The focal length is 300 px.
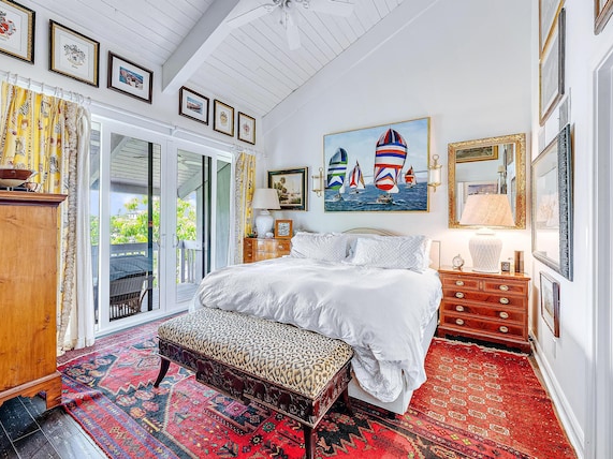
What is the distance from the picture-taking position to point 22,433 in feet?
5.32

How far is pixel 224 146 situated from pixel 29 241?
113 inches

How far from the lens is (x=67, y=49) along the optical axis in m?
2.65

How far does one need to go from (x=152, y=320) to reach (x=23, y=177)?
224cm

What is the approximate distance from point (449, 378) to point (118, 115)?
3.92 m

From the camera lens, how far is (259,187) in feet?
16.2

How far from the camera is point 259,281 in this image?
7.60 feet

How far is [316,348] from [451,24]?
3884 millimetres

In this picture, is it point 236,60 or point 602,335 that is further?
point 236,60

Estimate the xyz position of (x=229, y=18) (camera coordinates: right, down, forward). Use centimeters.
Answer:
(-76, -207, 291)

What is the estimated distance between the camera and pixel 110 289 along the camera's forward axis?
3.14 m

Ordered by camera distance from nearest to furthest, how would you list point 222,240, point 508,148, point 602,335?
1. point 602,335
2. point 508,148
3. point 222,240

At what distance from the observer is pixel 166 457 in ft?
4.89

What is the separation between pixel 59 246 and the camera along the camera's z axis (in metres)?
2.54

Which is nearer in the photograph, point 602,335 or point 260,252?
point 602,335

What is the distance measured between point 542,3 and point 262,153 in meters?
3.65

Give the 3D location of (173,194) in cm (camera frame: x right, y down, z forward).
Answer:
(-167, -44, 370)

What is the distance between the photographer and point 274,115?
4.82 meters

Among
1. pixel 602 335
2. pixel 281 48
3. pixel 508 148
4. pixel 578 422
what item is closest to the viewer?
pixel 602 335

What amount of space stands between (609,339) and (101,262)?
12.7 feet

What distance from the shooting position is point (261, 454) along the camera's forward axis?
1.53 metres

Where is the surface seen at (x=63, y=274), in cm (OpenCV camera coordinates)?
(-214, 39, 258)
